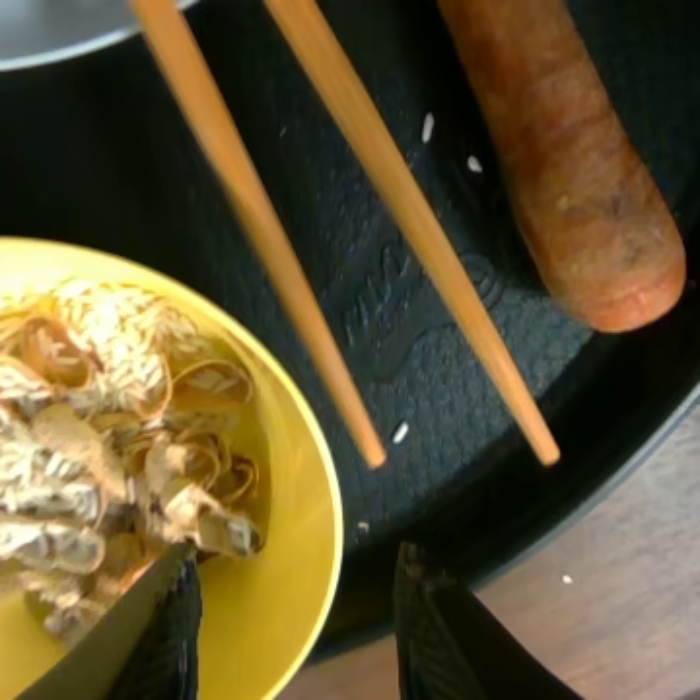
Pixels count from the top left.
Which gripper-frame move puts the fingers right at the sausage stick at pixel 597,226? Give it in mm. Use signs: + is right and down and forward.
(64, -37, 63)
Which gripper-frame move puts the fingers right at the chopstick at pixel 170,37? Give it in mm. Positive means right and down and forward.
(-25, -73, 67)
